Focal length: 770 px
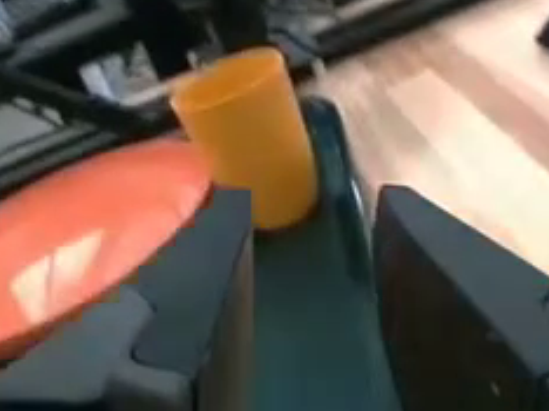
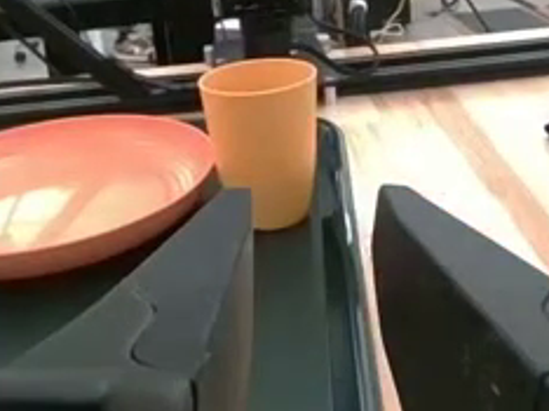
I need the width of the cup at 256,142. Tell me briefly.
The span of the cup at 256,142 from edge to edge is 6.7 cm.
